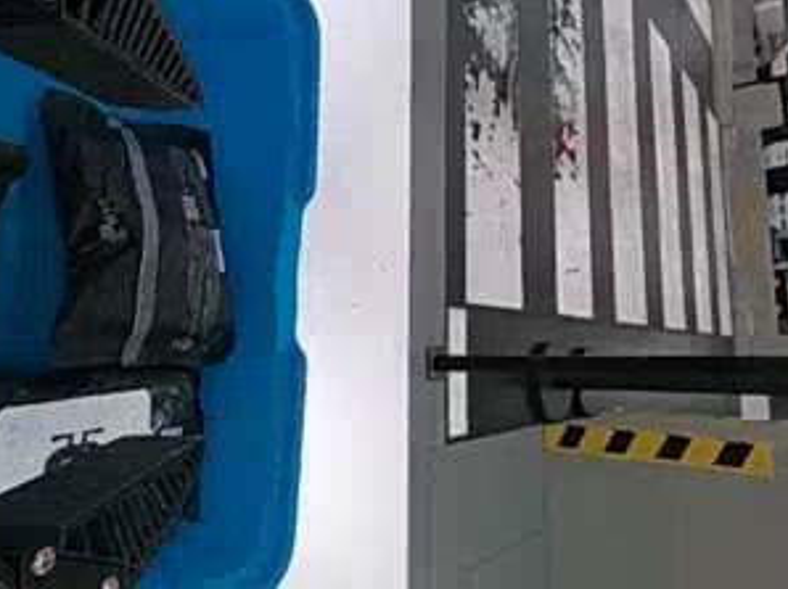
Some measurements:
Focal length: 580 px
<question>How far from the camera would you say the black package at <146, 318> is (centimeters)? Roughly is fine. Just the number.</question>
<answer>27</answer>
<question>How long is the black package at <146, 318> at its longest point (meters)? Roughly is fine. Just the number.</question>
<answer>0.12</answer>
